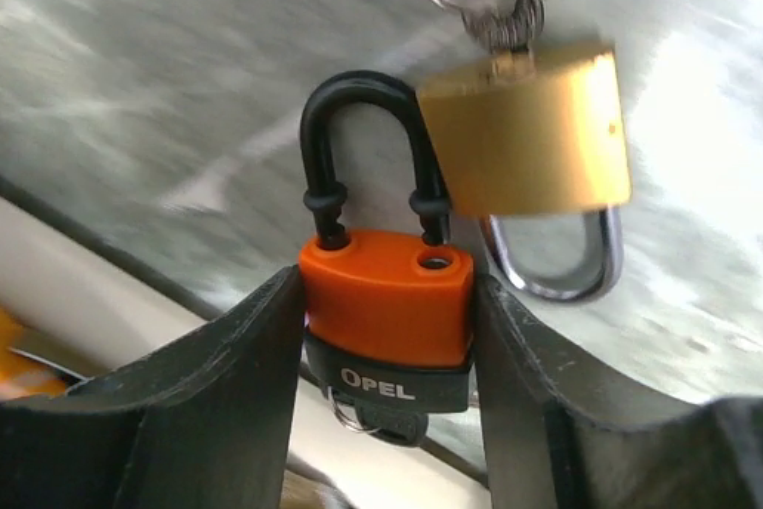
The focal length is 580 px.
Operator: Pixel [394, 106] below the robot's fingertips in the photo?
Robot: no
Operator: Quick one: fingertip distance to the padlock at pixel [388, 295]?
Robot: 22 mm
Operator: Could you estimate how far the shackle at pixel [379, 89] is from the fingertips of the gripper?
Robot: 54 mm
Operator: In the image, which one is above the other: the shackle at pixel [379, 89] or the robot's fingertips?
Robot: the shackle at pixel [379, 89]
